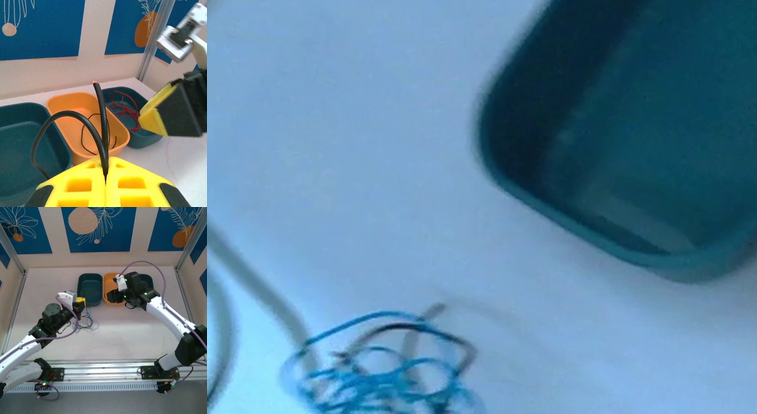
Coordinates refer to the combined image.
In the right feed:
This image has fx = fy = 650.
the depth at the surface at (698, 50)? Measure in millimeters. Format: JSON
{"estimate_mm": 367}
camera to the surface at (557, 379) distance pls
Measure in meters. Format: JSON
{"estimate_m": 0.332}
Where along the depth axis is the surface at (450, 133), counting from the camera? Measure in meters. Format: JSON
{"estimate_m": 0.438}
